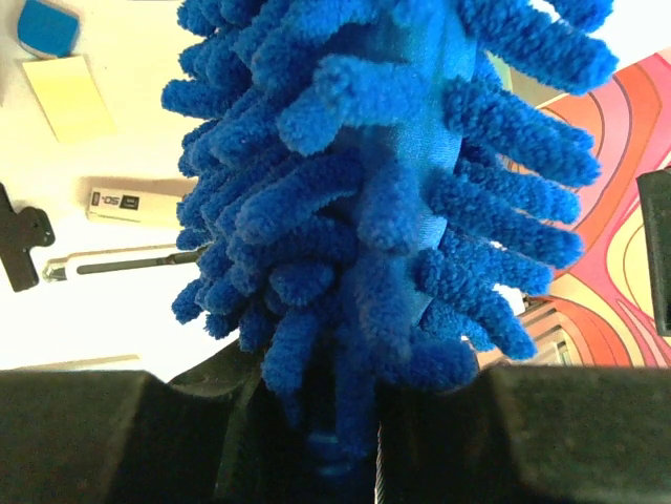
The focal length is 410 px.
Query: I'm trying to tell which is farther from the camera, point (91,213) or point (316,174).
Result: point (91,213)
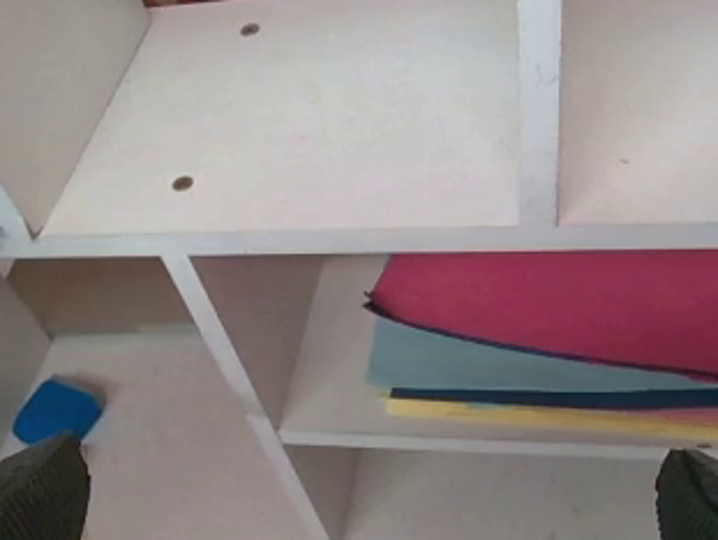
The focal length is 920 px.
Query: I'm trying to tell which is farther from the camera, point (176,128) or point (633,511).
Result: point (633,511)
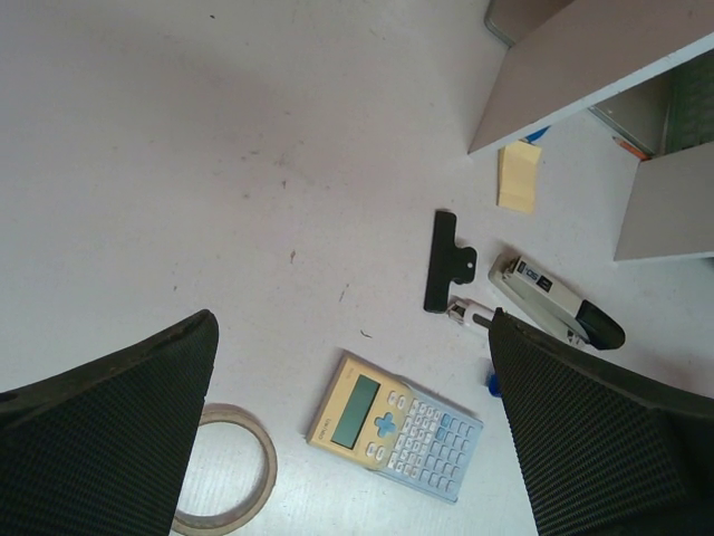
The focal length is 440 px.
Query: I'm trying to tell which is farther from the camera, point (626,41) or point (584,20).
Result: point (584,20)
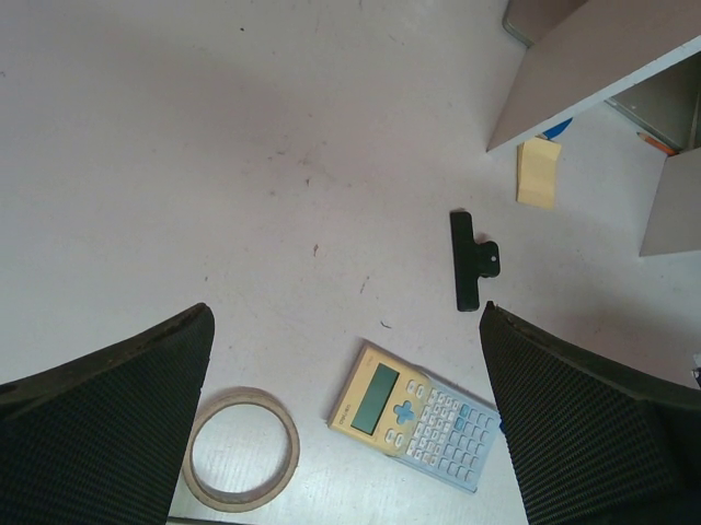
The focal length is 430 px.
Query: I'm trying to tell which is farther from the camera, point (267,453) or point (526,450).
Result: point (267,453)
